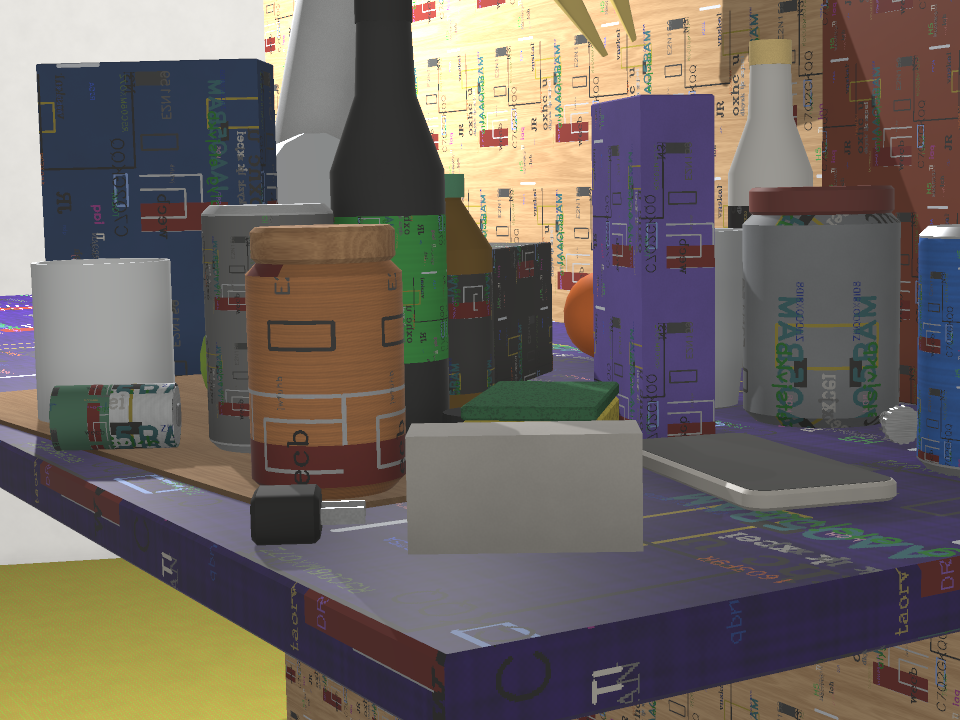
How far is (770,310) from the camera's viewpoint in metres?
0.851

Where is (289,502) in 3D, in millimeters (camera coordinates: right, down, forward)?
(-70, 53, 586)

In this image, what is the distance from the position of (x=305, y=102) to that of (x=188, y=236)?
0.269 m

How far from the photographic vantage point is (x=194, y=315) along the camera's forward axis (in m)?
1.129

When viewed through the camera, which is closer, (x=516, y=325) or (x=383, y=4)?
(x=383, y=4)

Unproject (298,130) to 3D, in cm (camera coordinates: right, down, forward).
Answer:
(-15.5, -19.6, 135.2)

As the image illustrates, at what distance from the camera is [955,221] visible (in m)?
0.890

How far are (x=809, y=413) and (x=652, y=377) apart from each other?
10.1 centimetres

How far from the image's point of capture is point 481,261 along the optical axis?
880 millimetres

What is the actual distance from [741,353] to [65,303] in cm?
39.2

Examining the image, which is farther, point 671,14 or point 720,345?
point 671,14

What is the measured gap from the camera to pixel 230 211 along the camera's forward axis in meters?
0.772

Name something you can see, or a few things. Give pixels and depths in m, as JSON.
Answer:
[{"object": "plug", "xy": [298, 514], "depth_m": 0.585}, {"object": "bolt", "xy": [899, 424], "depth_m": 0.789}]

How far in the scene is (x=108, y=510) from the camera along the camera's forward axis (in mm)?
700

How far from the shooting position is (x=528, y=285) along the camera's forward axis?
3.467ft

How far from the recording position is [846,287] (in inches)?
32.84

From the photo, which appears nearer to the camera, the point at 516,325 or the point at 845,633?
the point at 845,633

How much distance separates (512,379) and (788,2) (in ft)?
1.723
